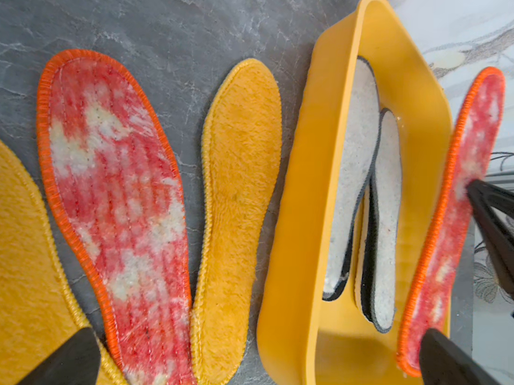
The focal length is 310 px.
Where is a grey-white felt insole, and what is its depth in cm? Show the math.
Position in the image: (361, 129)
Edges: (339, 287), (371, 68)
Apparent size = sqrt((371 - 339)^2 + (287 - 68)^2) = 221 px
Actual size ≈ 23.6 cm
Depth = focal length * actual size / apparent size = 310 * 23.6 / 221 = 33.1 cm
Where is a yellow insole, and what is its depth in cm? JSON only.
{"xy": [243, 123], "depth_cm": 25.3}
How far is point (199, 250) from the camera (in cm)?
22.2
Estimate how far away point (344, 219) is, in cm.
30.6
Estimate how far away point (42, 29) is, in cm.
16.9
